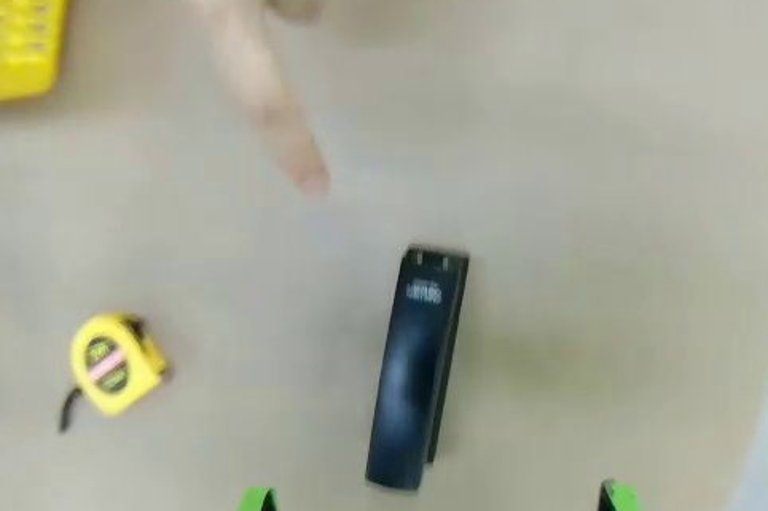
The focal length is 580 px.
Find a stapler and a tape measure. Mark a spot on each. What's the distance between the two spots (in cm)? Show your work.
Stapler: pixel (415, 370), depth ~ 26.9 cm
Tape measure: pixel (118, 363), depth ~ 31.9 cm
Gap in the image plane ~ 18.5 cm
Depth gap = 31.9 - 26.9 = 5.0 cm
Total distance = sqrt(gap in the image plane**2 + depth gap**2) = sqrt(18.5**2 + 5.0**2) = 19.2 cm
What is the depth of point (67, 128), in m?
0.309
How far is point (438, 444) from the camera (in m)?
0.326
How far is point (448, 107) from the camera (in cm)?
27.9
